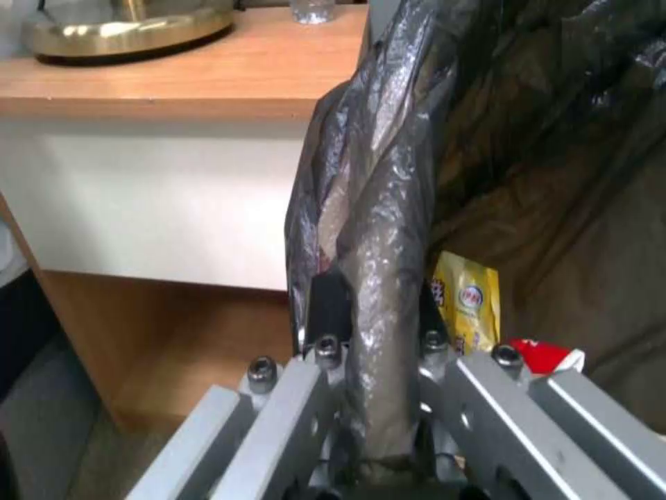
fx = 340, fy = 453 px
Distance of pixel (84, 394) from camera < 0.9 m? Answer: Yes
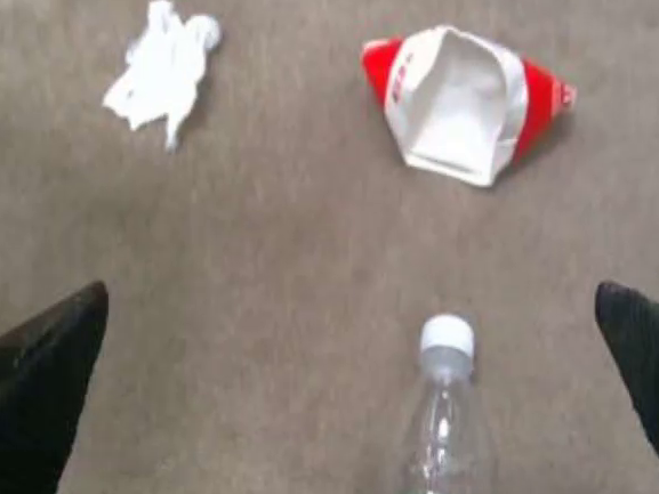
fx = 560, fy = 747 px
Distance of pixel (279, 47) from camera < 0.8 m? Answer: Yes
